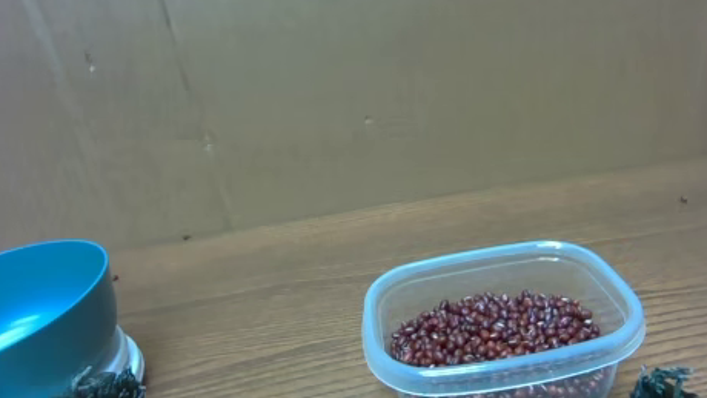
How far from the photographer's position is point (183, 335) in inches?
17.73

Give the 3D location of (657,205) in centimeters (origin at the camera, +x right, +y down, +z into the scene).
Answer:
(32.4, 0.6, 51.0)

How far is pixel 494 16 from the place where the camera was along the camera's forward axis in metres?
0.549

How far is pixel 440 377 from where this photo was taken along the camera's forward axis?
249 mm

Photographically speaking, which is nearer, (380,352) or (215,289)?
(380,352)

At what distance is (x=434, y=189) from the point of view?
2.061ft

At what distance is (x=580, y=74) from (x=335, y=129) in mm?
295

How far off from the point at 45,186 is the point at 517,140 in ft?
1.883

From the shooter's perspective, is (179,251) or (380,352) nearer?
(380,352)

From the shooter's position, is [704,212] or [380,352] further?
[704,212]

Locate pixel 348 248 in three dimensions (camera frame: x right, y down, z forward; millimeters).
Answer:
(-5, 54, 546)

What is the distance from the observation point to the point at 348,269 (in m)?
0.504

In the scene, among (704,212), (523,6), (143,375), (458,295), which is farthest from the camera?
(523,6)

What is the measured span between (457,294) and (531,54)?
34.3 centimetres

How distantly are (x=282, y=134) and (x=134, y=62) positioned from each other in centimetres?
17.5

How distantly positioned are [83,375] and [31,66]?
390mm

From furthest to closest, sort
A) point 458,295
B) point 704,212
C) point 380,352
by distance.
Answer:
point 704,212 → point 458,295 → point 380,352

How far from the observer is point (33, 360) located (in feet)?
0.994

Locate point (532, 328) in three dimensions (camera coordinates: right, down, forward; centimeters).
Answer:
(11.3, 8.1, 30.5)

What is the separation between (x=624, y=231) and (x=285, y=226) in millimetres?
384

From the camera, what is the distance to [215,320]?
0.465 meters

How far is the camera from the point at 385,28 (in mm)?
554

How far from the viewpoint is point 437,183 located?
0.625 meters
